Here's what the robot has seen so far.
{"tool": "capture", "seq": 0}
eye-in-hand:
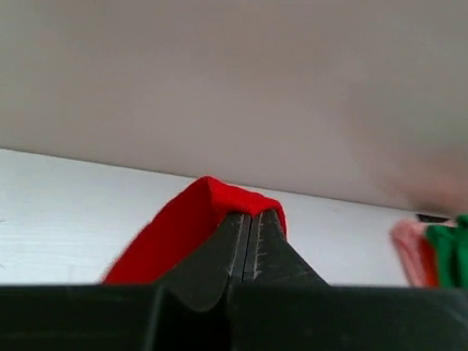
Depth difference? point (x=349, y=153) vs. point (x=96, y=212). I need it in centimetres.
11.9 centimetres farther.

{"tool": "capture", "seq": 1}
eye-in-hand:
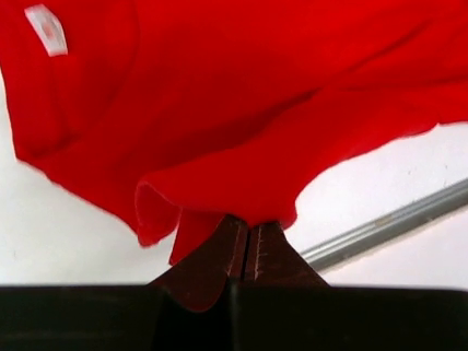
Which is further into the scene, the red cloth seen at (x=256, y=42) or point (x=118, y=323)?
Farther: the red cloth seen at (x=256, y=42)

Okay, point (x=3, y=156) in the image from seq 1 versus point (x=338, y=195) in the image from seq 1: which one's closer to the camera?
Point (x=3, y=156) in the image from seq 1 is nearer the lens.

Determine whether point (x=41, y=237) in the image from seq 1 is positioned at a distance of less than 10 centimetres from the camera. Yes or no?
no

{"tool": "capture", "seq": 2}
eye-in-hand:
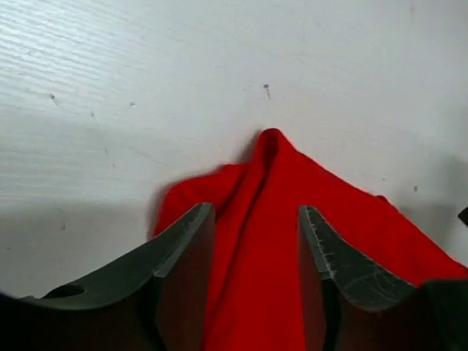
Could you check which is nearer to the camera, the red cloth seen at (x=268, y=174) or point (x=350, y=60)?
The red cloth seen at (x=268, y=174) is closest.

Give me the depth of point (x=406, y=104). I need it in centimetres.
I'd say 35.8 centimetres.

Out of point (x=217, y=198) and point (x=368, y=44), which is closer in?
Point (x=217, y=198) is in front.

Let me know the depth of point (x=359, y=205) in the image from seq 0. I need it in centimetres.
Roughly 69.7 centimetres from the viewpoint.

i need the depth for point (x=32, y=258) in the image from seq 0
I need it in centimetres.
41.1 centimetres or so.

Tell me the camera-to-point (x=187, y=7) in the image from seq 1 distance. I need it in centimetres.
Roughly 26.0 centimetres from the viewpoint.

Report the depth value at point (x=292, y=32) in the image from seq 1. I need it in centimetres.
Estimated at 28.2 centimetres.

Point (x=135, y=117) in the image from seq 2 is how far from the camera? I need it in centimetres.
Somewhere near 22.0 centimetres.

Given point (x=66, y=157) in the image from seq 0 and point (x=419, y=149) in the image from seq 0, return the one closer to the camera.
Point (x=66, y=157) in the image from seq 0, I think.

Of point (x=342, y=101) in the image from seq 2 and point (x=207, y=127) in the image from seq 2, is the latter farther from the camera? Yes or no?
no

